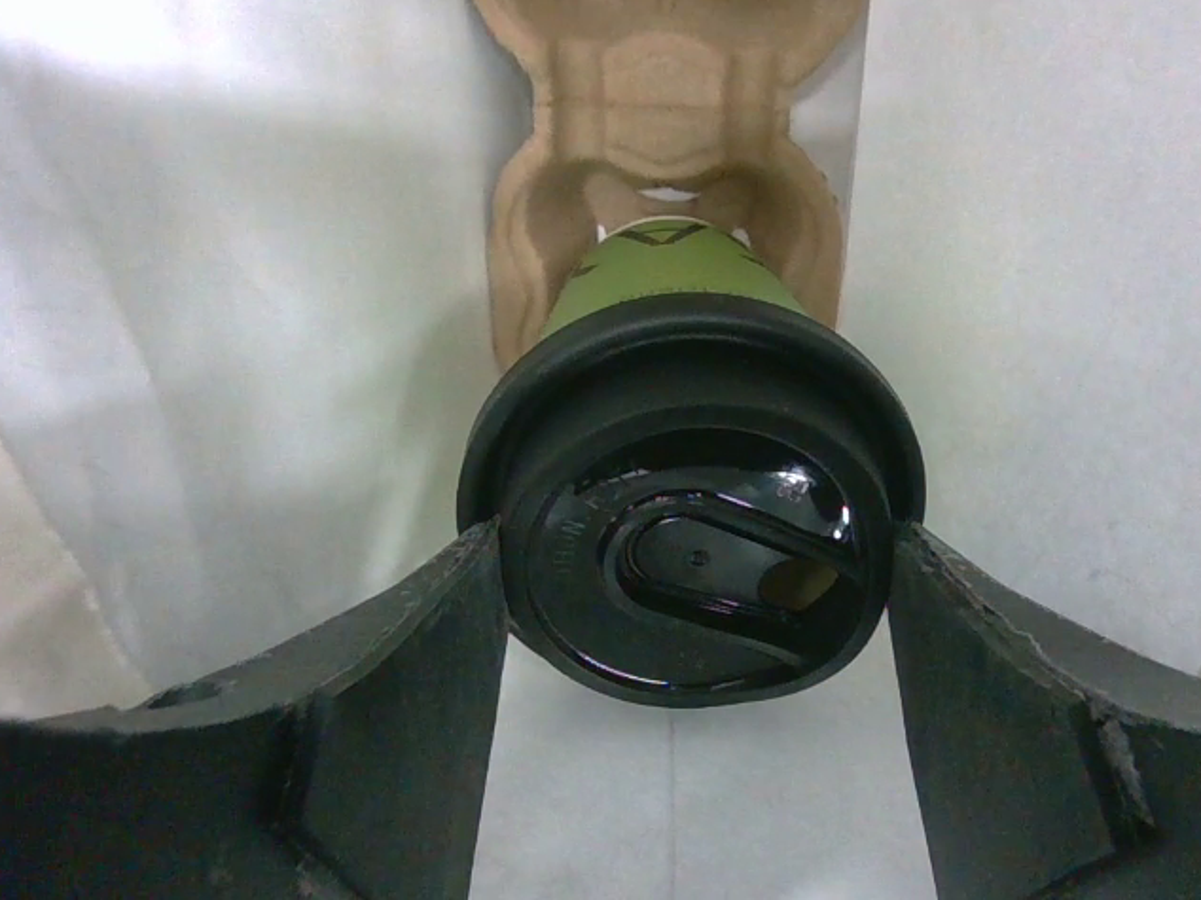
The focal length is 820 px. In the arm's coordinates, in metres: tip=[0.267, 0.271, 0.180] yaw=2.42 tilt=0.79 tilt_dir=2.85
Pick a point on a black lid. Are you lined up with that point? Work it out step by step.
Black lid: pixel (694, 455)
Spot straight below the gripper: (701, 540)
Offset right in the picture ≈ -0.004 m
Offset up in the picture ≈ 0.021 m
Picture right, in the arm's axes = (cos(yaw), sin(yaw)) = (cos(2.42), sin(2.42)) = (-0.751, 0.661)
Picture up, in the arm's axes = (-sin(yaw), cos(yaw)) = (-0.661, -0.751)
Move = offset right × picture right + offset up × picture up = -0.004 × (-0.751, 0.661) + 0.021 × (-0.661, -0.751) = (-0.011, -0.018) m
New position = tip + move = (0.267, 0.271) + (-0.011, -0.018) = (0.256, 0.253) m
Distance to move = √((-0.011)² + (-0.018)²) = 0.021 m
Lined up (within 0.02 m)? 0.021 ≥ 0.02, so no
